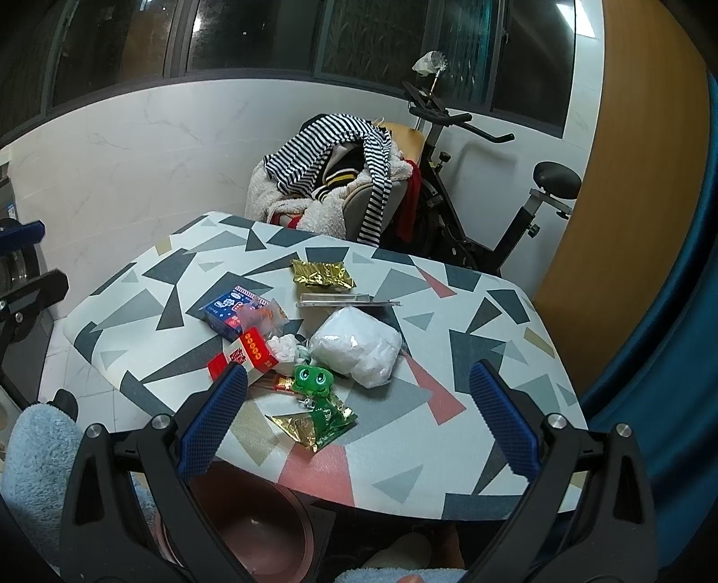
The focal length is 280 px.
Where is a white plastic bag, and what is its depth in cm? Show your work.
Position in the image: (359, 348)
Opposite edges: (318, 328), (395, 364)
Span in pixels = sqrt((395 - 318)^2 + (364 - 328)^2) = 85 px
True span ≈ 10.9 cm
Depth = focal length * true span / span in pixels = 280 * 10.9 / 85 = 35.9 cm
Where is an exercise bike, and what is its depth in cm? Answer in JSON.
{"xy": [513, 237], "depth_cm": 93.2}
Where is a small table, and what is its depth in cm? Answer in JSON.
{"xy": [471, 426], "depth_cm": 31.4}
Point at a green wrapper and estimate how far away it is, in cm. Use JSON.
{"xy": [330, 420], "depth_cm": 29.1}
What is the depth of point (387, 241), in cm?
113.8
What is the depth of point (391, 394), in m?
0.351
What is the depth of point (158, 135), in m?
0.791
